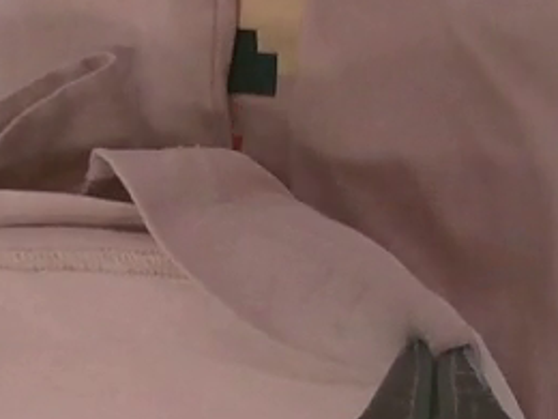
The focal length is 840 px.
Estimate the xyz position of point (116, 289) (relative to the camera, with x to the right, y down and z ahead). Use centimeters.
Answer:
(-3.8, 1.9, 21.1)

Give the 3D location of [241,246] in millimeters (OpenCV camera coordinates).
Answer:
(-8, 8, 190)

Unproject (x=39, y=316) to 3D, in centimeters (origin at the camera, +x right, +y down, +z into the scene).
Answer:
(-5.8, 2.7, 22.2)

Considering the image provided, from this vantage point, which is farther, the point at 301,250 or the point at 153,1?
the point at 153,1

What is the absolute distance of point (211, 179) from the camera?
0.712 feet

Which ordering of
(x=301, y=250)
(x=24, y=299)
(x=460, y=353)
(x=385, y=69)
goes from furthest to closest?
(x=385, y=69)
(x=24, y=299)
(x=301, y=250)
(x=460, y=353)

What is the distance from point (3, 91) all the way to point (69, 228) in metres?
0.103

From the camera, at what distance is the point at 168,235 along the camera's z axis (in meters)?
0.193

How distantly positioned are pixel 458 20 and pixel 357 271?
0.323 feet

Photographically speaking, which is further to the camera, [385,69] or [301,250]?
[385,69]

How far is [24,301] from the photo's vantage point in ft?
0.726

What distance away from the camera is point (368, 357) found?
163mm

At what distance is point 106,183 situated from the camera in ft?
0.734

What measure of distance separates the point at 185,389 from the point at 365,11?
11.8 cm

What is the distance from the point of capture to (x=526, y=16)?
229 mm

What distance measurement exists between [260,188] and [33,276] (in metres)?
0.059

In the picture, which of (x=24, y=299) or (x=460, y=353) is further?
(x=24, y=299)

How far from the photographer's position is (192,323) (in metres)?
0.204

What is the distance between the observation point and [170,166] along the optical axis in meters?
0.216

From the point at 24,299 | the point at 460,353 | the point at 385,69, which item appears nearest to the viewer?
the point at 460,353

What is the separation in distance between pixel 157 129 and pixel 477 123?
10.2 centimetres

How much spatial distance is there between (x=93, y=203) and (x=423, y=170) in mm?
93

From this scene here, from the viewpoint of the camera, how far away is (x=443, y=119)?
244 millimetres
